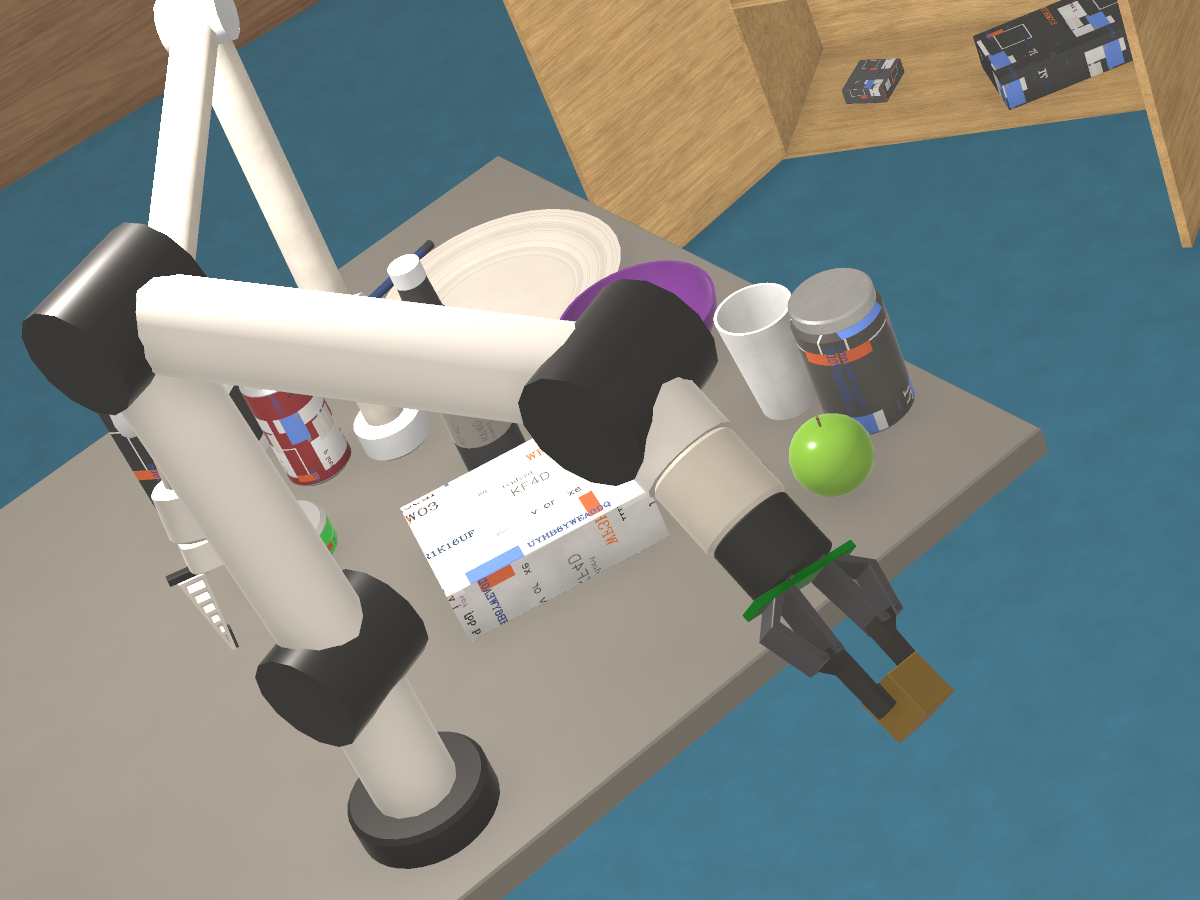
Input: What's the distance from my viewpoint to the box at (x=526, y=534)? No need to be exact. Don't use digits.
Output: two hundred twenty-three centimetres
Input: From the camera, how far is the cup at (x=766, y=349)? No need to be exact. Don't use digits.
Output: two hundred twenty-five centimetres
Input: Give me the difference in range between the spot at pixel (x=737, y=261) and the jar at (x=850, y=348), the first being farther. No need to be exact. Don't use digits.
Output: one hundred seventy-three centimetres
